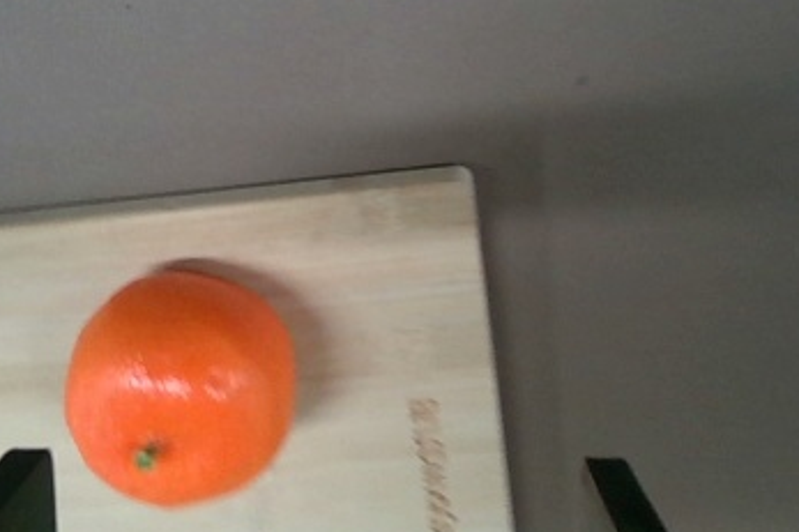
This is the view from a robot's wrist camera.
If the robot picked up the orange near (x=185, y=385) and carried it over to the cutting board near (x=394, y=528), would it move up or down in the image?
down

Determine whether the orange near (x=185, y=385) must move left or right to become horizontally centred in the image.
right

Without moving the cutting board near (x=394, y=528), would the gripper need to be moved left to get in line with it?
no

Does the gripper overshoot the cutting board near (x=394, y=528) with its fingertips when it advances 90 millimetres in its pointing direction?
no

